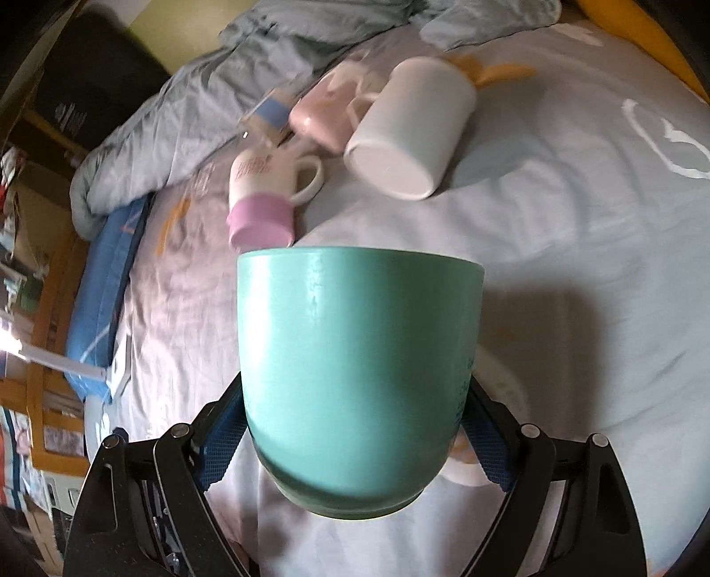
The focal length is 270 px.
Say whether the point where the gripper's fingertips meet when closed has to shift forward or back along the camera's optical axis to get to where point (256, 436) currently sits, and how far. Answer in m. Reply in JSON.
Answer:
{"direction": "back", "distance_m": 0.045}

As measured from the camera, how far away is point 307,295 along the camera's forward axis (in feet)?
0.209

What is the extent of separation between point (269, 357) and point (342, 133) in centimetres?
24.0

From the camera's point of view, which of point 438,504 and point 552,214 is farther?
point 552,214

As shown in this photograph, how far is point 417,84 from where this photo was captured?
0.155m

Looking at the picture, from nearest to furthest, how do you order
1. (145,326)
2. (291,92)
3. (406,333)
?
(406,333) < (291,92) < (145,326)

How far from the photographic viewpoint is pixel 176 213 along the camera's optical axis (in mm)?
441

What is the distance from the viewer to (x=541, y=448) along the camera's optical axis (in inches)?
2.33

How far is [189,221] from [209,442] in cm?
45.7

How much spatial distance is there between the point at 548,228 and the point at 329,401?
17.6 cm

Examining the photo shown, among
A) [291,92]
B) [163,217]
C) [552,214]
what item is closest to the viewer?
[552,214]

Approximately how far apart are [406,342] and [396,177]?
0.536ft

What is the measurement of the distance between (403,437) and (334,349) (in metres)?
0.034

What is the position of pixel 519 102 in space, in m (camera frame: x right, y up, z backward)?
(0.164, 0.196, -0.181)

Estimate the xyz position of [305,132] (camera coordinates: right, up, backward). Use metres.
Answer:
(-0.052, 0.176, -0.246)

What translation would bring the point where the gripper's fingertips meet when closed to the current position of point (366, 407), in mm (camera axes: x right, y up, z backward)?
(2, 9, 63)

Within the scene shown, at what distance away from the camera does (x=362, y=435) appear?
0.223 feet

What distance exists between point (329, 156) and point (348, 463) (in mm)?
291

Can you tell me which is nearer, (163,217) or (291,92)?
(291,92)

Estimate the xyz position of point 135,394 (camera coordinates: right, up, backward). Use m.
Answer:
(-0.349, -0.151, -0.310)

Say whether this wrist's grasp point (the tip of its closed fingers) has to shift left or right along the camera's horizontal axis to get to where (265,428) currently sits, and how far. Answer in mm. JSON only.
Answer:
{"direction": "left", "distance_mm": 30}

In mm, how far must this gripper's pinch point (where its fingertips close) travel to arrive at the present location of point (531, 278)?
122

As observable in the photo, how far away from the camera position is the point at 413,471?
75 millimetres

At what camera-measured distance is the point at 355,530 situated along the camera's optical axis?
5.46 inches

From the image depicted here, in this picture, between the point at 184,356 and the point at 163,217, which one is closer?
the point at 184,356

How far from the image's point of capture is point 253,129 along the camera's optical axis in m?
0.318

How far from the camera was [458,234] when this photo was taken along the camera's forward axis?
179 mm
